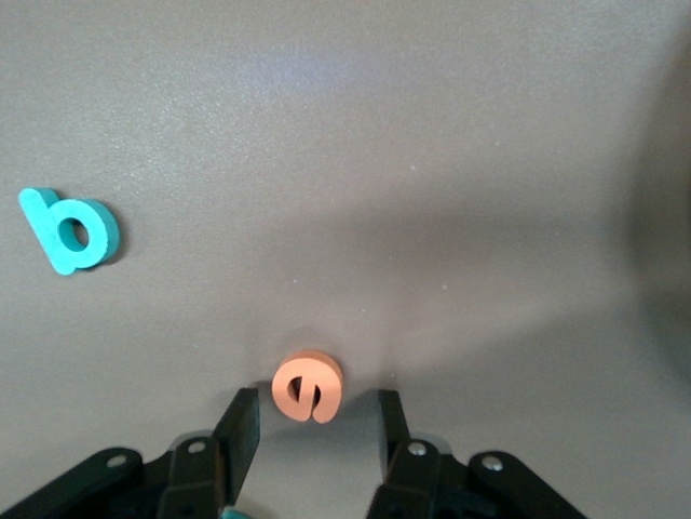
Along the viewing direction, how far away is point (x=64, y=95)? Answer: 143 mm, roughly.
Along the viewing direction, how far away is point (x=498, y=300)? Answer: 150 mm, roughly.
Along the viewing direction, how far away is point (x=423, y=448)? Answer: 114 mm, roughly.
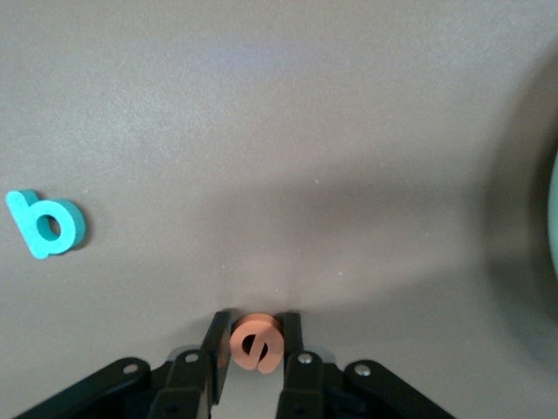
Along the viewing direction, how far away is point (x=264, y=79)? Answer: 143 mm, roughly.
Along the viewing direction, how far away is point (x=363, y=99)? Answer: 144 mm, roughly.
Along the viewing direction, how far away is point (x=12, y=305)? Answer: 161 mm, roughly.
